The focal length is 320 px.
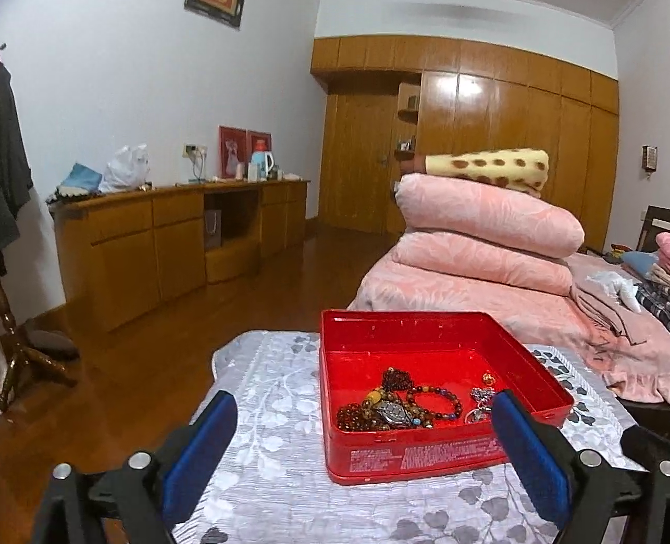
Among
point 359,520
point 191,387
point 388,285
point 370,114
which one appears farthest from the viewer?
point 370,114

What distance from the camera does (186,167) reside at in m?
2.040

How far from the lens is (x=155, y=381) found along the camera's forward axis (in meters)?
1.044

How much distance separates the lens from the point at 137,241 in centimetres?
131.9

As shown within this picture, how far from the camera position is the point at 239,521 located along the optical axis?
0.603ft

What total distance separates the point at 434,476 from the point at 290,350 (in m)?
0.262

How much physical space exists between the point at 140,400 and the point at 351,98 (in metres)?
3.933

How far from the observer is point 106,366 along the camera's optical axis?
3.541 feet

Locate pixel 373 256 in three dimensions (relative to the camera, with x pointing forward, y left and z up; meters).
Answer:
(2.879, -0.343, 0.142)

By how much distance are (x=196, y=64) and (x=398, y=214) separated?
282.6cm

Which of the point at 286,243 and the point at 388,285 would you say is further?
the point at 286,243

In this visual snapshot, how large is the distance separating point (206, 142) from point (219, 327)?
1.502 m

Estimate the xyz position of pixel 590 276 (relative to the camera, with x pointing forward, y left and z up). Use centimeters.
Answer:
(107.1, -110.4, 0.7)

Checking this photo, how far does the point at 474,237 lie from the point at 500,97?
8.949 ft

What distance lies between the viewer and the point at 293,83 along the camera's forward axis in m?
3.036

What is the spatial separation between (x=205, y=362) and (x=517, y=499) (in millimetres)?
1231

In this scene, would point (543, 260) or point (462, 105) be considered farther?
point (462, 105)

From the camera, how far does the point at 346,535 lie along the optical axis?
7.09 inches

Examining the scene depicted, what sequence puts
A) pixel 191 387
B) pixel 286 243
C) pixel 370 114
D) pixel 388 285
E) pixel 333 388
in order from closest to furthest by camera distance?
1. pixel 333 388
2. pixel 388 285
3. pixel 191 387
4. pixel 286 243
5. pixel 370 114

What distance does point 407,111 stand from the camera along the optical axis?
3.244 m

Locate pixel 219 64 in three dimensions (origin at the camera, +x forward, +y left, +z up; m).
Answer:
(2.016, 0.940, 1.644)

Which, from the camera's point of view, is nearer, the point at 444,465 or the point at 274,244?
the point at 444,465

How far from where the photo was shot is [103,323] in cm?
118.3
